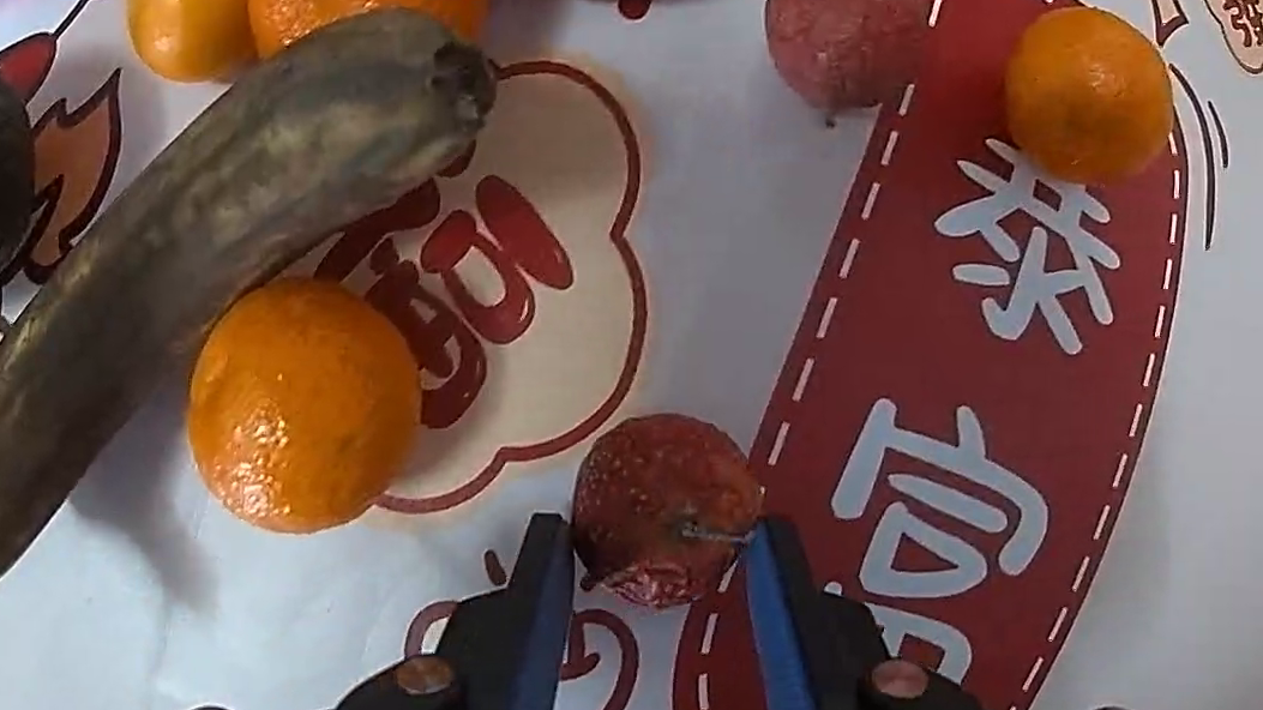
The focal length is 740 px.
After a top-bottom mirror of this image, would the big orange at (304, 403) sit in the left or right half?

left

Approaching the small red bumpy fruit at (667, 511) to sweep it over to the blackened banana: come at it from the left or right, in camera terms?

right

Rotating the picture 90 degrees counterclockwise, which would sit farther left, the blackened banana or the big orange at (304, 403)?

the blackened banana

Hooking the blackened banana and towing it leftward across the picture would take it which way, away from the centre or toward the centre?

away from the centre

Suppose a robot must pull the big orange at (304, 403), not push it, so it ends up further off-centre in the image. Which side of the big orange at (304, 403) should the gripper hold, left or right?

left

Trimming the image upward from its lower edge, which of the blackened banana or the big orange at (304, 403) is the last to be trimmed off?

the blackened banana

